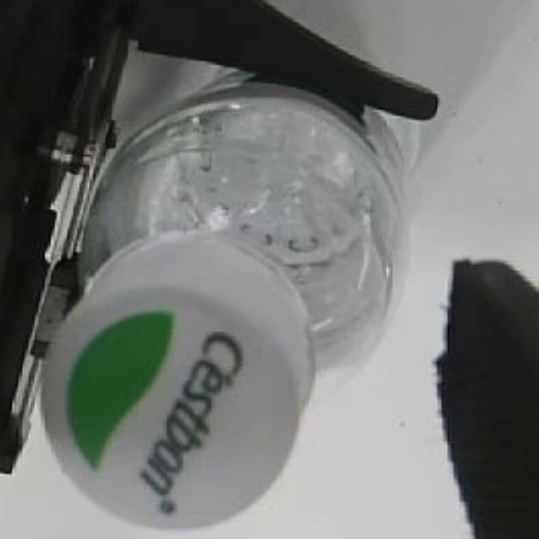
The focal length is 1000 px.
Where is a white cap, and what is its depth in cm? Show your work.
Location: (180, 367)
Endpoints: (133, 518), (221, 237)
Size in the image = √((221 − 133)² + (518 − 237)²) = 294 px
True size ≈ 3.8 cm
Depth = focal length × true size ÷ size in the image = 1000 × 3.8 ÷ 294 = 12.9 cm
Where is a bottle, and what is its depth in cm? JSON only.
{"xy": [238, 255], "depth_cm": 13.8}
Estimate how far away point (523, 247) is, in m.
0.298
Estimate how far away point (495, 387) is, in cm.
10.2
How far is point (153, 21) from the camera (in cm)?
22.7
